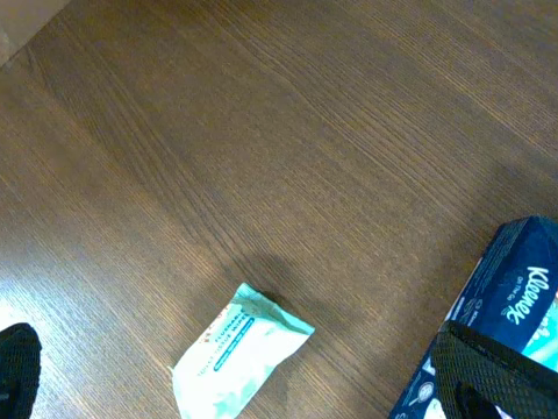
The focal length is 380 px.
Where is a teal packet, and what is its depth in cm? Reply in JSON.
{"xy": [254, 335], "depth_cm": 28.8}
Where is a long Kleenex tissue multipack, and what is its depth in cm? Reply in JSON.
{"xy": [537, 300], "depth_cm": 25.8}
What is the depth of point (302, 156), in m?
0.361
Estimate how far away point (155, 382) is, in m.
0.334
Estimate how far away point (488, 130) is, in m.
0.346
